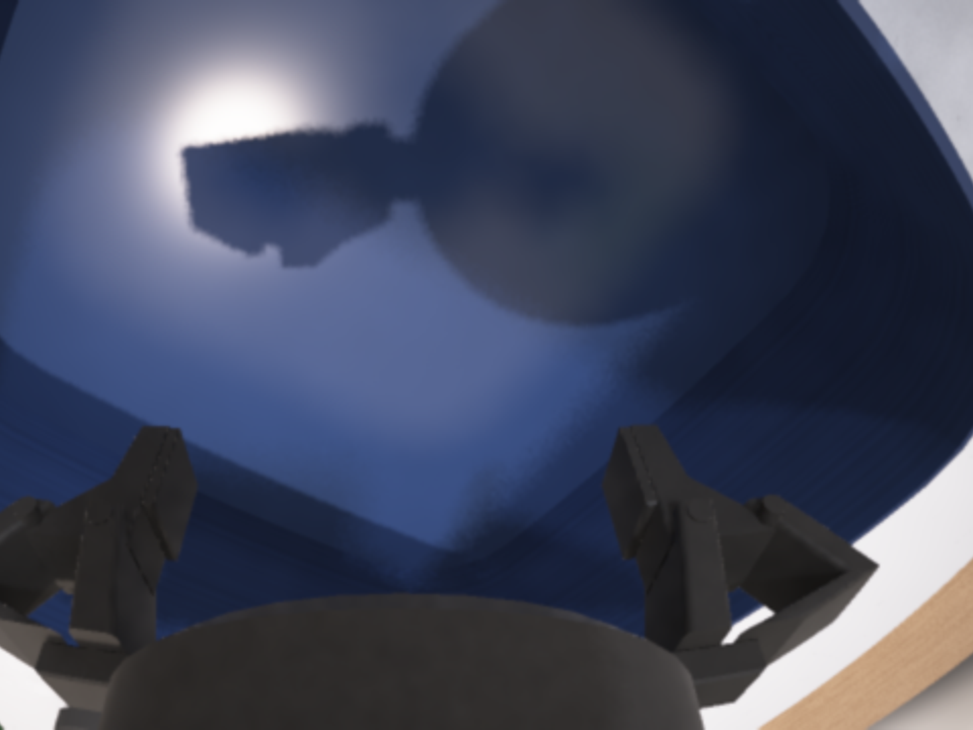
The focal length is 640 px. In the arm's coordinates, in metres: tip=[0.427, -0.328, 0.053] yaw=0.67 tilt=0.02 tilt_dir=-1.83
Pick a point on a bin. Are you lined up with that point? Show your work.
Bin: pixel (369, 276)
Going straight down, the gripper lands at: (403, 295)
Error right in the image ≈ -0.008 m
Error up in the image ≈ 0.006 m
Image right, in the arm's axes = (cos(yaw), sin(yaw)) = (cos(0.67), sin(0.67)) = (0.784, 0.621)
Image up, in the arm's axes = (-sin(yaw), cos(yaw)) = (-0.621, 0.784)
Move = error right * image right + error up * image up = -0.008 * (0.784, 0.621) + 0.006 * (-0.621, 0.784) = (-0.010, 0.000) m
New position = tip + move = (0.427, -0.328) + (-0.010, 0.000) = (0.417, -0.328) m
Length of the move = sqrt((-0.010)^2 + 0.000^2) = 0.010 m
Lined up (within 0.02 m)? 0.010 < 0.02, so yes
